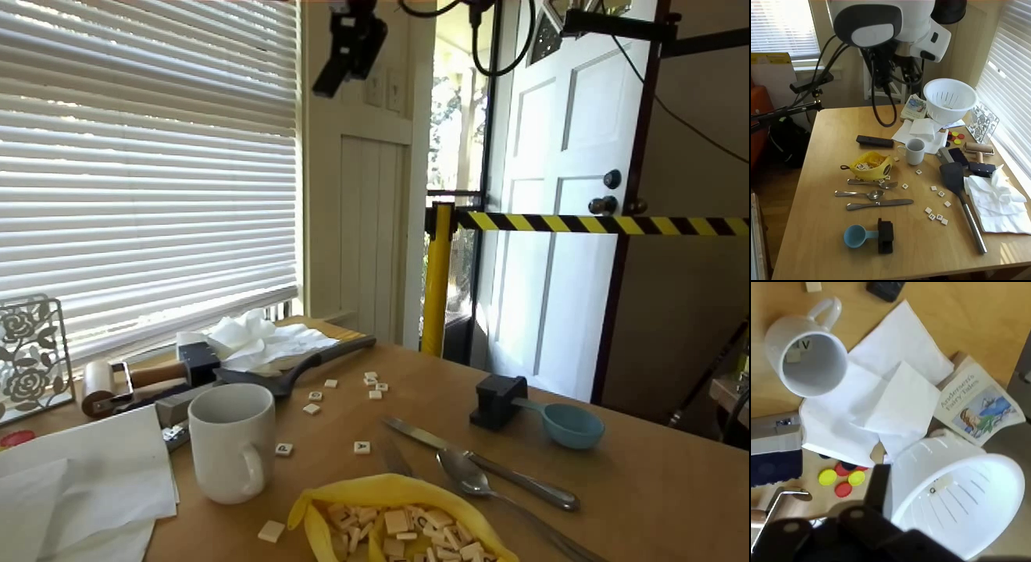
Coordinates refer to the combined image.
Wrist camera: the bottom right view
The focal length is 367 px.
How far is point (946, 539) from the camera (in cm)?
70.0
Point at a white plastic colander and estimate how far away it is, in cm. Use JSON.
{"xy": [971, 499], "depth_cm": 72.4}
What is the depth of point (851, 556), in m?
0.114
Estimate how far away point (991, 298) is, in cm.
65.1
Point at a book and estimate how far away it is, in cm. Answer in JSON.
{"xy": [986, 411], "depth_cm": 73.0}
